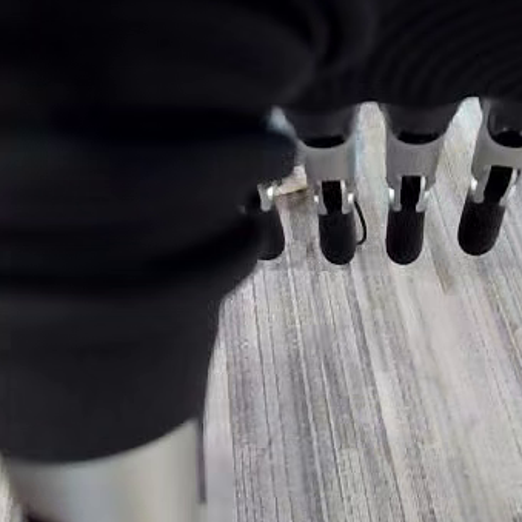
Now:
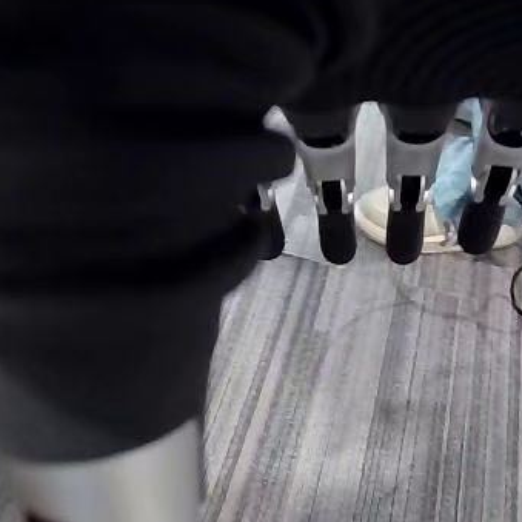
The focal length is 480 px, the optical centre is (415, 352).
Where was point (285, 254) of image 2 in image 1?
hidden
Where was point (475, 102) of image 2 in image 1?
on the gripper
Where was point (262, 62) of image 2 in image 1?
on the gripper
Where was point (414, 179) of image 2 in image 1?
on the gripper
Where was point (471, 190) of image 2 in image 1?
on the gripper
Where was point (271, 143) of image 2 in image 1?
on the gripper
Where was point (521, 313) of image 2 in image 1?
out of view
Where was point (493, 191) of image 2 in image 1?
on the gripper
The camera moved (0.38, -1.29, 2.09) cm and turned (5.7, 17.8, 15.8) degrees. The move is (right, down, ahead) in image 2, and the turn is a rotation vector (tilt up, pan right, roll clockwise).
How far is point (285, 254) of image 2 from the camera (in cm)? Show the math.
In image 1: hidden, so can't triangulate
Depth ≈ 78.5 cm
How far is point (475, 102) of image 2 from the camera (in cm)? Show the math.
In image 1: it moves with the camera, so can't triangulate
Depth ≈ 7.7 cm
